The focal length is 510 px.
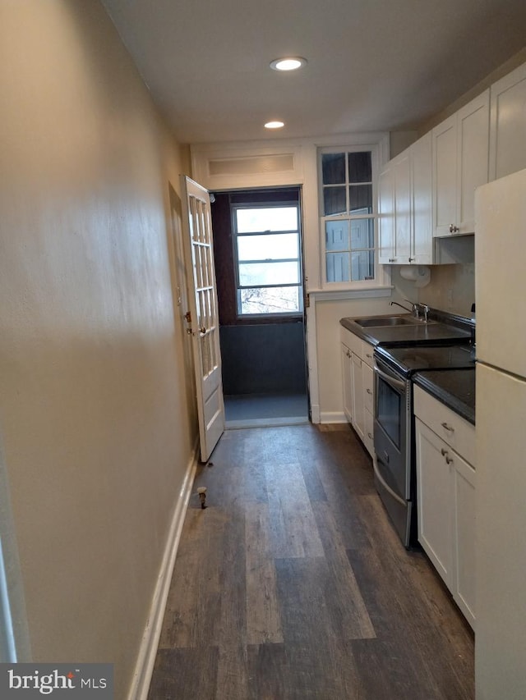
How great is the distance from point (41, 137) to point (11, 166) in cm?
22

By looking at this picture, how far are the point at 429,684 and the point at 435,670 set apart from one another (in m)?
0.07

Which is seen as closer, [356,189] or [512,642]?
[512,642]

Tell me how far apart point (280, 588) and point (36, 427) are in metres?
1.63

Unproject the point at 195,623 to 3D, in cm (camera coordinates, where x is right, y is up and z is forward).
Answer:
(-28, -112, 211)

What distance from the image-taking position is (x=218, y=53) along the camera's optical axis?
241cm

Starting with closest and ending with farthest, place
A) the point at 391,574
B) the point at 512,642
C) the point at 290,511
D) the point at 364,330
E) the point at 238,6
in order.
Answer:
1. the point at 512,642
2. the point at 238,6
3. the point at 391,574
4. the point at 290,511
5. the point at 364,330

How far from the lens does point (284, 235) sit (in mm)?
5871

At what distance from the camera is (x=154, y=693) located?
5.78ft

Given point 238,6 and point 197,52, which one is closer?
point 238,6

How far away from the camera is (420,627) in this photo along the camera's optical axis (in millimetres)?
2010

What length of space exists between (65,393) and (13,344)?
0.30m

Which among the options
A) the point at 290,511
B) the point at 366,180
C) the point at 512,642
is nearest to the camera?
the point at 512,642

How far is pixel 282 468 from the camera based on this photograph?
3646 millimetres

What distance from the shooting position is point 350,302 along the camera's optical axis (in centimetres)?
447

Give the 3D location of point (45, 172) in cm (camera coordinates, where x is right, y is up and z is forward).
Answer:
(-52, 42, 122)

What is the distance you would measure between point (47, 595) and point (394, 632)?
146cm

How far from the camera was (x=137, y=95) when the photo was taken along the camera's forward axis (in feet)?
8.19

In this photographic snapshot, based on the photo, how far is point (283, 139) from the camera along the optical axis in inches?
165

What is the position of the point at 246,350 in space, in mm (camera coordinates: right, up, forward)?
(-187, 0, 5965)

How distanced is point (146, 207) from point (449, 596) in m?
2.26

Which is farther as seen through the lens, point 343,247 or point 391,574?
point 343,247

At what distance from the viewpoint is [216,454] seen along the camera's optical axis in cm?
398
